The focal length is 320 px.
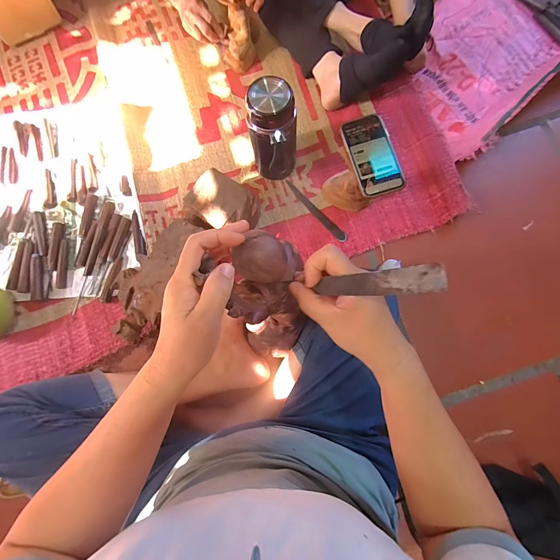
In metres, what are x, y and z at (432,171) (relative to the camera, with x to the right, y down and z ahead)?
(0.342, -0.244, 0.718)

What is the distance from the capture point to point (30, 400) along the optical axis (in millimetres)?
473

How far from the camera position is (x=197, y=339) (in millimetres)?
250

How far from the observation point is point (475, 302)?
2.237 ft

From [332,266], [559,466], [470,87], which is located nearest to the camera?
[332,266]

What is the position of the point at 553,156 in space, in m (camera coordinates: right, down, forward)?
(0.640, -0.290, 0.748)

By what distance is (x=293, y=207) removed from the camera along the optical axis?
736 mm

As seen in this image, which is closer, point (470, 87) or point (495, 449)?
point (495, 449)

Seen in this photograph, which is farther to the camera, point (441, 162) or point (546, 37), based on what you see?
point (546, 37)

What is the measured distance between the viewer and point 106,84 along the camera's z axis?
81.2 centimetres

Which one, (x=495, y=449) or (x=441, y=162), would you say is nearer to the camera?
(x=495, y=449)

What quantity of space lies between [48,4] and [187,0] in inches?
14.92

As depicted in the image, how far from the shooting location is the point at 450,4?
2.659ft

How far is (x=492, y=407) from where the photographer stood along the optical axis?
24.99 inches

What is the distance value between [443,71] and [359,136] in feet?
1.329

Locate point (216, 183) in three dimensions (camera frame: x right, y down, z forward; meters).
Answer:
(-0.129, -0.196, 0.652)

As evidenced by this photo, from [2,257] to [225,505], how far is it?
789 millimetres

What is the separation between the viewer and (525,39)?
2.592 feet

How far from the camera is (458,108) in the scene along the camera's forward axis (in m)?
0.748

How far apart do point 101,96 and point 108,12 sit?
9.76 inches

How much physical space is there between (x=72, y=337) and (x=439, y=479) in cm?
71.7

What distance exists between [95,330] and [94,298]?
0.234 ft

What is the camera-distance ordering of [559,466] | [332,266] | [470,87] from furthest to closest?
[470,87] > [559,466] > [332,266]
